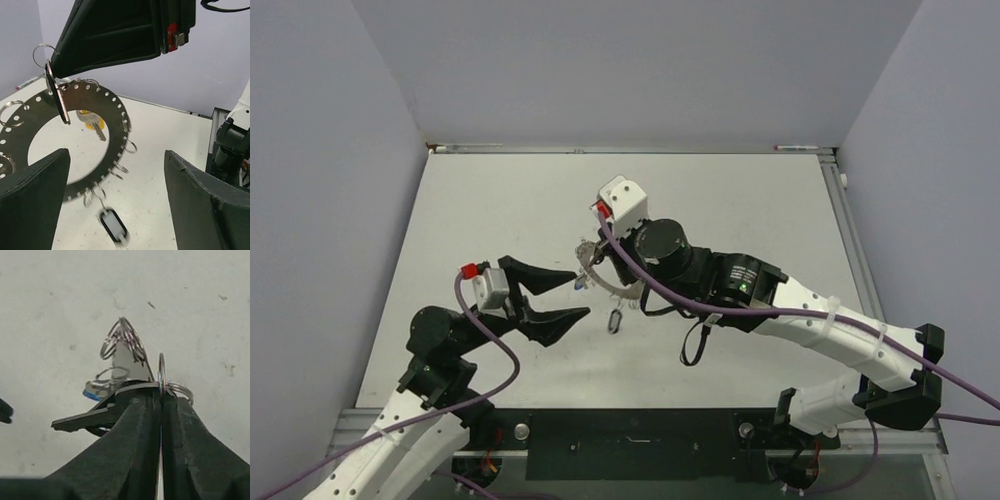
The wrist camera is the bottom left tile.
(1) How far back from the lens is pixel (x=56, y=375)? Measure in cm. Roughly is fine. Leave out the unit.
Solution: 51
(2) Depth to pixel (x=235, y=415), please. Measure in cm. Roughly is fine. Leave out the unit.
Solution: 50
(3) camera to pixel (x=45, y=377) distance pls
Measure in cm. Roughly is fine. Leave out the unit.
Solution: 51
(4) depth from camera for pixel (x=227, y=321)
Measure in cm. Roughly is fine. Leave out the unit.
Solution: 53
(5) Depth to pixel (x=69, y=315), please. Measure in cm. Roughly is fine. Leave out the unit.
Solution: 53
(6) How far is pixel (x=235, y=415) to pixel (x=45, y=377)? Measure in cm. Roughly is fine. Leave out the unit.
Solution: 22
